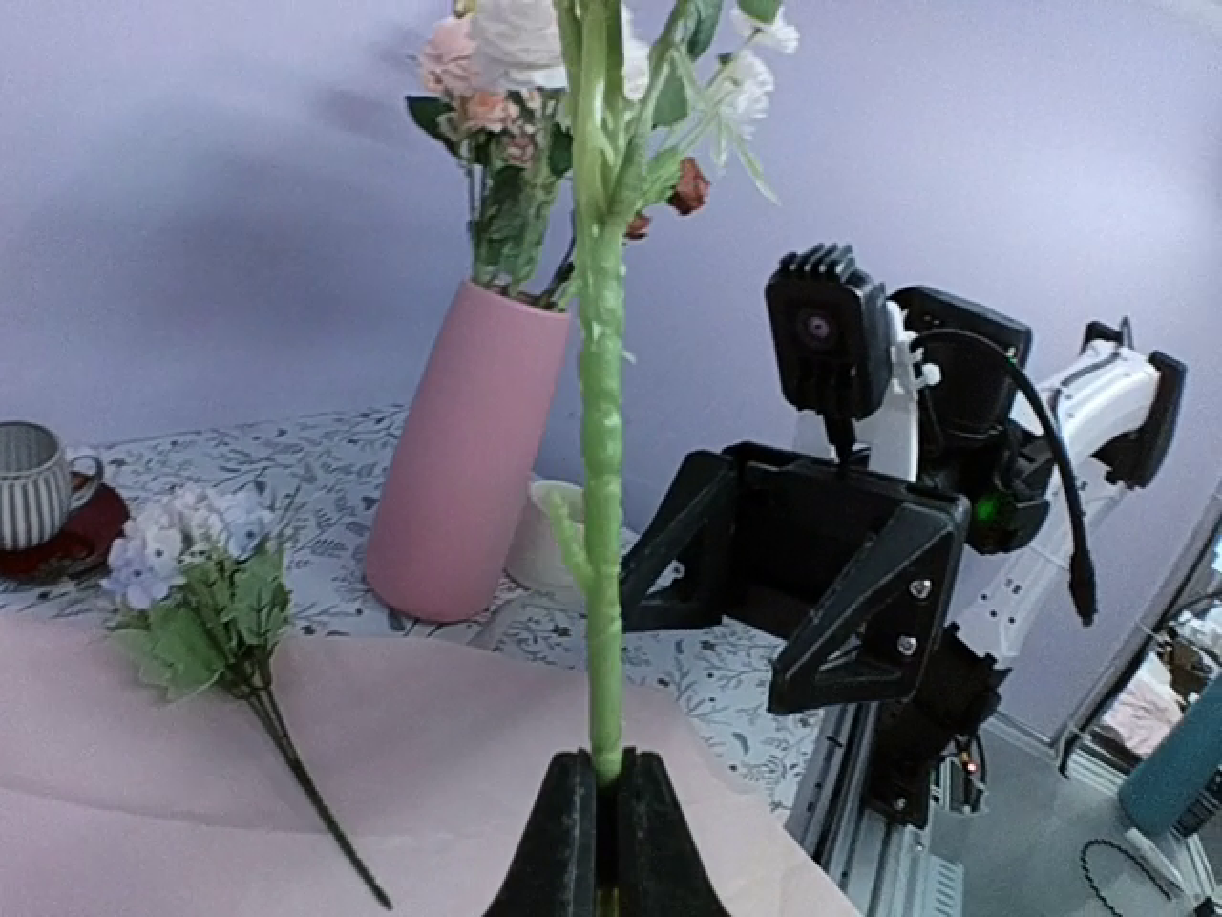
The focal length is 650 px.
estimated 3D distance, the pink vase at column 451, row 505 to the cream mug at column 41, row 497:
321 mm
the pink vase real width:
104 mm
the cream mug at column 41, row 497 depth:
347 mm
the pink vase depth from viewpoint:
478 mm
